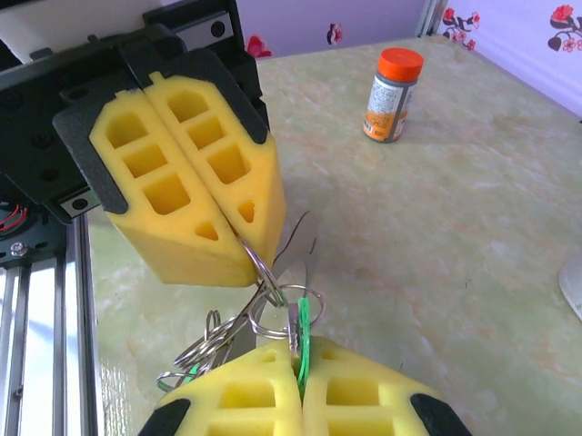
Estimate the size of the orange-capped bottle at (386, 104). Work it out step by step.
Physical size ≈ 11.6 cm
Edge pixels: (375, 140), (405, 48)
Apparent size = sqrt((405 - 375)^2 + (140 - 48)^2) = 97 px
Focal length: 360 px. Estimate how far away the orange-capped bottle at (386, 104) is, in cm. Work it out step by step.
Distance from the camera = focal length * physical size / apparent size = 360 * 11.6 / 97 = 43.1 cm
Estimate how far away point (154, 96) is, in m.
0.10
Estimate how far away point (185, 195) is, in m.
0.10
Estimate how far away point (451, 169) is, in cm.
45.5
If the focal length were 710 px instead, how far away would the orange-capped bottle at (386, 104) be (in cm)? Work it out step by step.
Distance from the camera = focal length * physical size / apparent size = 710 * 11.6 / 97 = 84.9 cm
